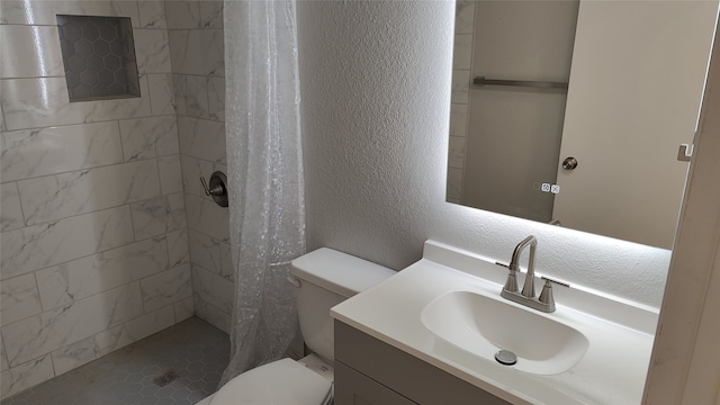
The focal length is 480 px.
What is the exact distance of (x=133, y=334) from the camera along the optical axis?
255 cm

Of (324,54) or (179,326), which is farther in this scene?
(179,326)

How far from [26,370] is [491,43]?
7.78 feet

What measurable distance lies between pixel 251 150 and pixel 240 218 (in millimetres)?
302

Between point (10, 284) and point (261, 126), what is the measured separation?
4.29ft

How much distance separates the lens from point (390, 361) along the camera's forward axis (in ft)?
3.92

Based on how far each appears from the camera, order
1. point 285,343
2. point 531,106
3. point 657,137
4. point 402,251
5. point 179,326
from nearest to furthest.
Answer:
point 657,137, point 531,106, point 402,251, point 285,343, point 179,326

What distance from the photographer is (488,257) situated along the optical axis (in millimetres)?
1479

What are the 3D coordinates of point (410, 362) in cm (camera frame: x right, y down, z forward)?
(12, 38, 115)

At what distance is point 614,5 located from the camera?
116 centimetres

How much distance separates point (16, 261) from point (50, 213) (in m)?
0.24

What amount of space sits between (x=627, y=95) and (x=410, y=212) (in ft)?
2.41

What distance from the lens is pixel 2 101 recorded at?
1.93 meters

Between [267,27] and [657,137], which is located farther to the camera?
[267,27]

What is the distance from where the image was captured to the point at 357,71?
1666 millimetres

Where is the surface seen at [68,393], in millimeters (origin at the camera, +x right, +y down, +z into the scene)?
(-1324, 865, 2197)

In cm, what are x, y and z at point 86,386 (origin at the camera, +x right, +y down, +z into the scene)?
(-127, 85, 224)

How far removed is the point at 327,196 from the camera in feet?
6.19

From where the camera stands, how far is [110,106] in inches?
87.5

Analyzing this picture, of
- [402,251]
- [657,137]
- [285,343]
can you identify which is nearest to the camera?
[657,137]

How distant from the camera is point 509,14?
134 cm

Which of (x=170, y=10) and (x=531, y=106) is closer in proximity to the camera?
(x=531, y=106)

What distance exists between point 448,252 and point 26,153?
1.78 meters
